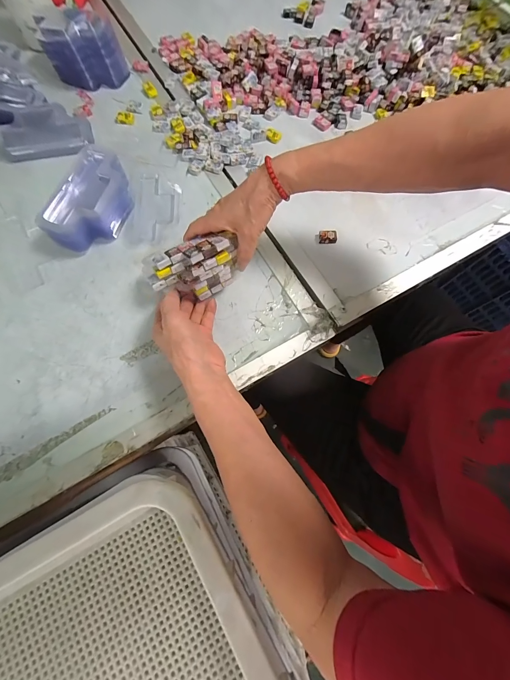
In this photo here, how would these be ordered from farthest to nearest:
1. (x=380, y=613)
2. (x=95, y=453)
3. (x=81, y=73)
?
(x=81, y=73) → (x=95, y=453) → (x=380, y=613)

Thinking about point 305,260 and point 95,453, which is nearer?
point 95,453

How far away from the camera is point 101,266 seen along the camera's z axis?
398mm

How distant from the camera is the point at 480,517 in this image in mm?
176

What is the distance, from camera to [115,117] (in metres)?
0.487

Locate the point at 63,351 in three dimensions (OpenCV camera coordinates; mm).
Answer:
(-242, 14, 360)

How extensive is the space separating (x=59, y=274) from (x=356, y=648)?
489 millimetres

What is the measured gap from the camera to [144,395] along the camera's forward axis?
1.135 ft

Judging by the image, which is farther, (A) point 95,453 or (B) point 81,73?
(B) point 81,73

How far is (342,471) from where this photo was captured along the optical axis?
40.1 centimetres

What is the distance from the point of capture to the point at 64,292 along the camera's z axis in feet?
1.275

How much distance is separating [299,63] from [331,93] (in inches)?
3.09

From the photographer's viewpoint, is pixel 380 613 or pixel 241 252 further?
pixel 241 252

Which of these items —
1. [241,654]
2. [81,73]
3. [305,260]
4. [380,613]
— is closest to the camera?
[380,613]

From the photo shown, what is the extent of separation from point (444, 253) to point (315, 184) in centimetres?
25.6

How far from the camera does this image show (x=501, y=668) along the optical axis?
0.132 meters

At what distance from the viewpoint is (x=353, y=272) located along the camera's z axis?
1.331 ft

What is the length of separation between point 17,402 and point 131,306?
175mm

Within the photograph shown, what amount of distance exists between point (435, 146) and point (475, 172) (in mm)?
47

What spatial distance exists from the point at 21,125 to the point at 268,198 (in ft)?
1.466

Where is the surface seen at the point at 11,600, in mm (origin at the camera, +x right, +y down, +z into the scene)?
(-223, 239, 261)

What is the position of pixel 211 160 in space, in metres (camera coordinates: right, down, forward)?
(-0.068, -0.283, 0.448)

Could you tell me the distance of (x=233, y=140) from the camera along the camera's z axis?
464mm
